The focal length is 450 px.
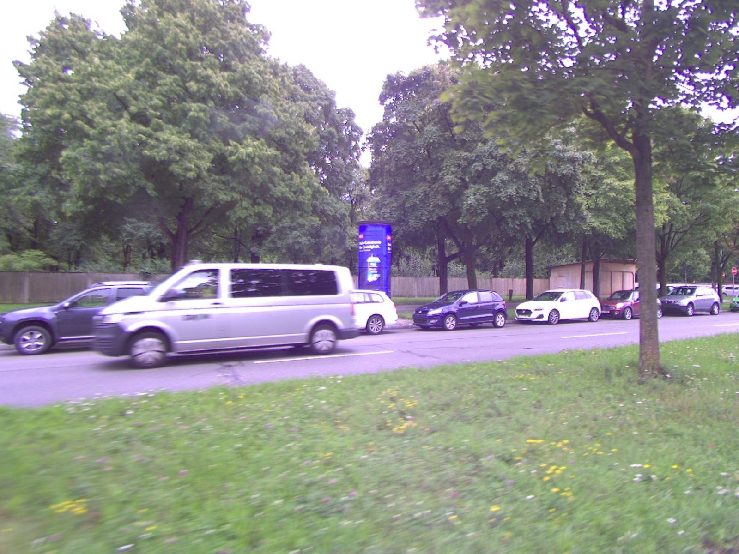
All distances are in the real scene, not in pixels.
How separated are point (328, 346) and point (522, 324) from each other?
9107 mm

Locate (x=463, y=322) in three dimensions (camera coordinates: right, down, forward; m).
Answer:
(3.80, 1.78, 18.22)

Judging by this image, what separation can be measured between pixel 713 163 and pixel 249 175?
14.8 m

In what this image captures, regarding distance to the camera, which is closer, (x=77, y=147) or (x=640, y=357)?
(x=640, y=357)

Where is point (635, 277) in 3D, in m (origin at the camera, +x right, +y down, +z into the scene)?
(3.62, 0.01, 6.02)

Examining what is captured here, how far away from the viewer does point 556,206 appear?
18.6 metres

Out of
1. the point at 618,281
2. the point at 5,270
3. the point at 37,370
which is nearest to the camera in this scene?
the point at 37,370

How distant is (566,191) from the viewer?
20413 mm

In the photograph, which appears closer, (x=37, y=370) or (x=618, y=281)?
(x=37, y=370)

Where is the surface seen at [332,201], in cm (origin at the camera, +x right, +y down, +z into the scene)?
(-322, -647, 4058)

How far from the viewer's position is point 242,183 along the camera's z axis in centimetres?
1777

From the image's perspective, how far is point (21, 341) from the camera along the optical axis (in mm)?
10825

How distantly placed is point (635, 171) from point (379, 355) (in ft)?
17.9

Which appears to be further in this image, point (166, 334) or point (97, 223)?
point (97, 223)

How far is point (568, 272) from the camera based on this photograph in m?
47.4

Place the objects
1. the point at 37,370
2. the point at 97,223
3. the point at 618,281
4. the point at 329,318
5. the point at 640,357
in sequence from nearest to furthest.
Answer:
the point at 640,357 → the point at 37,370 → the point at 329,318 → the point at 97,223 → the point at 618,281

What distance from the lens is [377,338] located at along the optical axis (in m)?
12.6

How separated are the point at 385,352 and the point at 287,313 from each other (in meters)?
2.24

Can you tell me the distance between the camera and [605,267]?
148ft

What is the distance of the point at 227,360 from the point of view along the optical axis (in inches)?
357

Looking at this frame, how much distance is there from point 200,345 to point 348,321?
315 cm

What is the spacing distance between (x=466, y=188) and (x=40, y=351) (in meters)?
14.5

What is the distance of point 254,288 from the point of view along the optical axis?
31.8 feet
